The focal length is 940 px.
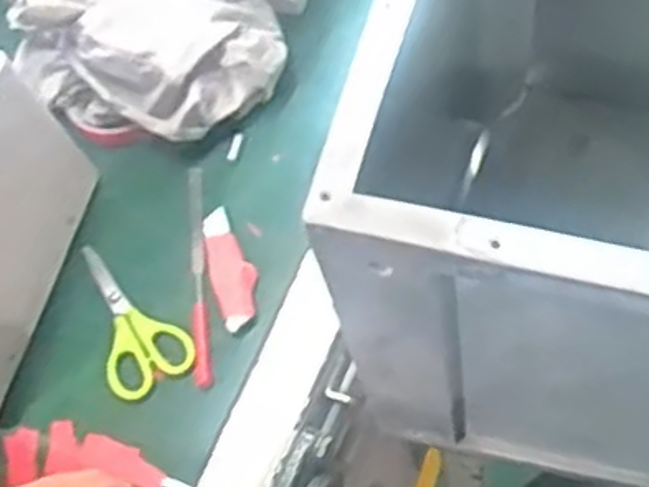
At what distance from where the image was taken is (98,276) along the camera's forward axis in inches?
28.62

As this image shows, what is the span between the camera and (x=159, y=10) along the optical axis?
28.78 inches

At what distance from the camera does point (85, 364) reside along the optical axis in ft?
2.26

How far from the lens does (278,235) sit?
71.8 centimetres

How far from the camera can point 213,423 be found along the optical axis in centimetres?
65.7

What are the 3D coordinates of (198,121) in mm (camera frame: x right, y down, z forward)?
(-90, -92, 751)

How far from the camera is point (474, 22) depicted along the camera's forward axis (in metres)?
0.54

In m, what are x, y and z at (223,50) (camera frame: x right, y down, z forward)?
(-0.070, -0.144, 0.735)

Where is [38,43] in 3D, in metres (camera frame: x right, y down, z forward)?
(-0.213, -0.154, 0.791)

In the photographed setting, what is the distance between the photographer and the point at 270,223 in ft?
2.38

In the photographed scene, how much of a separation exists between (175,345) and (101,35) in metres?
0.24

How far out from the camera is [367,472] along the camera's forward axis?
0.81 metres

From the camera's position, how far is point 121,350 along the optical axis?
68.8 cm

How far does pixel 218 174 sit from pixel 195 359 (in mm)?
153
